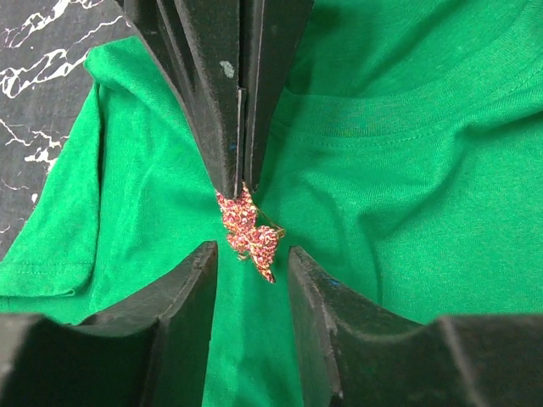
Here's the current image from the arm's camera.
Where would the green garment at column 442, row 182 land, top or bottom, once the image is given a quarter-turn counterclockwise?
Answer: Top.
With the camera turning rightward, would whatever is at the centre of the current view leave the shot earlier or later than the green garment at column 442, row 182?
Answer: Earlier.
